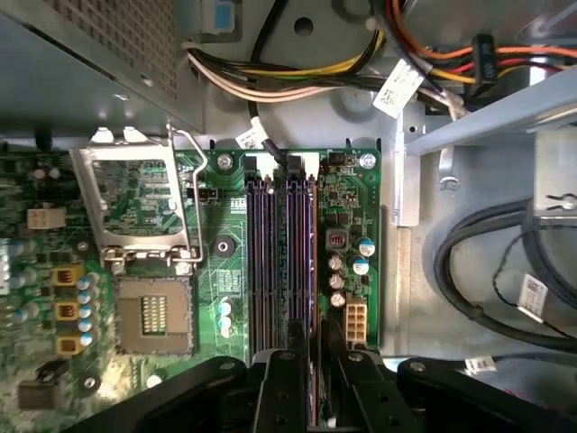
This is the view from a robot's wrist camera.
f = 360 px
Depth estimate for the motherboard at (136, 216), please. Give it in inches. It's 7.2in away.
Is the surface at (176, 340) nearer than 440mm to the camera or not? yes
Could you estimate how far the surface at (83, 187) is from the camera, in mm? Roughly 164mm.
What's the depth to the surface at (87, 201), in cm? 16.7cm, roughly.
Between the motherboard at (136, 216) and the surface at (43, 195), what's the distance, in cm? Just about 5.0cm.
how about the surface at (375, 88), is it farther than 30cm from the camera no
